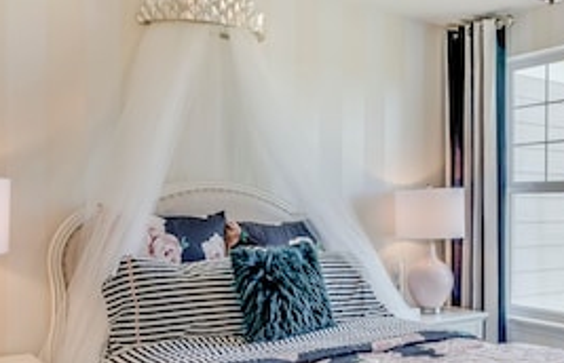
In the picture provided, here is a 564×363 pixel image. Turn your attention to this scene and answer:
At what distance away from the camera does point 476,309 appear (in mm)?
4203

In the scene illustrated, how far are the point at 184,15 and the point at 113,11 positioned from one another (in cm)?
35

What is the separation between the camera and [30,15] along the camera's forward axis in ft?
11.1

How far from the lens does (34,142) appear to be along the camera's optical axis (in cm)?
334

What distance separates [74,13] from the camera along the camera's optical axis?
136 inches

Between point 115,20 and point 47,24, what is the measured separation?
0.30 meters

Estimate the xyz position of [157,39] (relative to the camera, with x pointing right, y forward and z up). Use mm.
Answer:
(-547, 3444, 643)

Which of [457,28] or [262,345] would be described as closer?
[262,345]

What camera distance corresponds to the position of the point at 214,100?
3.70 meters

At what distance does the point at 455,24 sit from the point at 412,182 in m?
1.04

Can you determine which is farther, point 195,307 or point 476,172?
point 476,172

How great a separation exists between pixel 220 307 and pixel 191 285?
149 millimetres

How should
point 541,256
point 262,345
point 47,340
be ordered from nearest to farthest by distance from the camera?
point 262,345, point 47,340, point 541,256

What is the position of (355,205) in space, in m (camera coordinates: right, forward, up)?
(0.45, 4.22, -0.15)

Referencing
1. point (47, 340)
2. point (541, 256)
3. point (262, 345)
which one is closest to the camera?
point (262, 345)

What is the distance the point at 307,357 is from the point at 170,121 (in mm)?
1303

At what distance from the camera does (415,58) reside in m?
4.51

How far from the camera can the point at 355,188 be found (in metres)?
4.22

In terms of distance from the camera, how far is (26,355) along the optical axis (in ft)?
10.5

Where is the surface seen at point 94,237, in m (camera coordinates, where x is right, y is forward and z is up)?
(-0.75, 3.08, -0.24)

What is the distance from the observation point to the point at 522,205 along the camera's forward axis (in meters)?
4.29

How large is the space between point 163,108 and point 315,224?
929 millimetres

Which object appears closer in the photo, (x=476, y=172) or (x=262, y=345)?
(x=262, y=345)
